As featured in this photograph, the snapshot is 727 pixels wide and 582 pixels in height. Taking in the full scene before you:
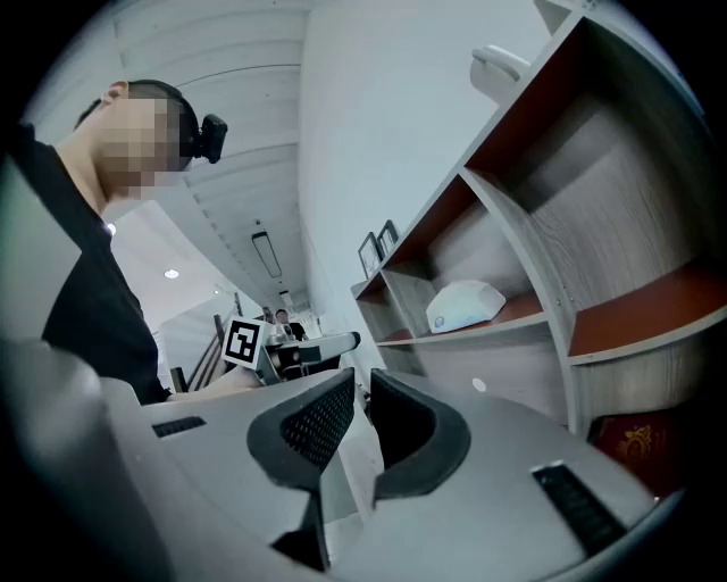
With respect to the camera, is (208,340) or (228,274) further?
(208,340)

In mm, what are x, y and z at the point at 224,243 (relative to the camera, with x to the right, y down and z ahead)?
(-2090, -640, 2118)

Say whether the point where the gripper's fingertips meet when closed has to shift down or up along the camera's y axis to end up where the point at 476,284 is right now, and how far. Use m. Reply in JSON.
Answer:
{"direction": "up", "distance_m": 0.056}

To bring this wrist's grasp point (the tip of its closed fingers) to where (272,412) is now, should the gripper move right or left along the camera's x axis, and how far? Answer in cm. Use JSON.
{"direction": "left", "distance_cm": 3.1}

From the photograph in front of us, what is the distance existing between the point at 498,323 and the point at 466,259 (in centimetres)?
19.3

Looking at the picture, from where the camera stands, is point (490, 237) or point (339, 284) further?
point (339, 284)

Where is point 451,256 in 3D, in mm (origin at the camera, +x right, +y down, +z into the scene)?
(217, -75, 395)

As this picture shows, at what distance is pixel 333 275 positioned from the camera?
1.534m

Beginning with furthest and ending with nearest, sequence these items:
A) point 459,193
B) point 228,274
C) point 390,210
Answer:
1. point 228,274
2. point 390,210
3. point 459,193

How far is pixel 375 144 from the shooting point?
47.4 centimetres

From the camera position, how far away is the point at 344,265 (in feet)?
3.770

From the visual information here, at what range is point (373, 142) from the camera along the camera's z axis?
0.476 meters

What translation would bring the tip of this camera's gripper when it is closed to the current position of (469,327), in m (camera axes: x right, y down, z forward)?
(0.192, 0.019, 0.162)

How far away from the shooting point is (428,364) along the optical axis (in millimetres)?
614

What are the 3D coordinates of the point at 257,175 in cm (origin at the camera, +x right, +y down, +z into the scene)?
(-115.3, -120.1, 149.1)

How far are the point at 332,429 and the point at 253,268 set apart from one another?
12.178 feet

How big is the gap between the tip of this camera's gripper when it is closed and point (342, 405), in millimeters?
25

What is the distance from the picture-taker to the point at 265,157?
1.346 m

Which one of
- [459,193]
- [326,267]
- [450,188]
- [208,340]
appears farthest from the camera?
[208,340]

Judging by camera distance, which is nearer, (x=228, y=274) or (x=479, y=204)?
(x=479, y=204)

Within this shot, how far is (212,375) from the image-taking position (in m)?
2.457

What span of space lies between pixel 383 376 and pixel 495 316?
0.257m

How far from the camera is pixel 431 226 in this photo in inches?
12.99

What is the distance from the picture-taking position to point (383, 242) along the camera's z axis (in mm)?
626

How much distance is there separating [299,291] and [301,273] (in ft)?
3.178

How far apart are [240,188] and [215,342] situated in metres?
3.799

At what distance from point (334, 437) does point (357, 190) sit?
78.5cm
